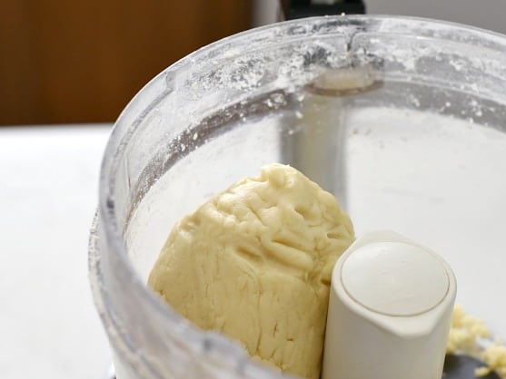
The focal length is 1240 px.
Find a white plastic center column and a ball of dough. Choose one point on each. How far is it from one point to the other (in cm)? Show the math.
White plastic center column: at (389, 320), depth ≈ 45.0 cm
Ball of dough: at (259, 266), depth ≈ 46.8 cm
Gap in the image plane ≈ 5.2 cm
Depth gap = 46.8 − 45.0 = 1.8 cm
Total distance = √(gap in the image plane² + depth gap²) = √(5.2² + 1.8²) = 5.5 cm
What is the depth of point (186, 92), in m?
0.509
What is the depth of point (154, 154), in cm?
50.1
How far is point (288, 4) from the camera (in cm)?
55.0
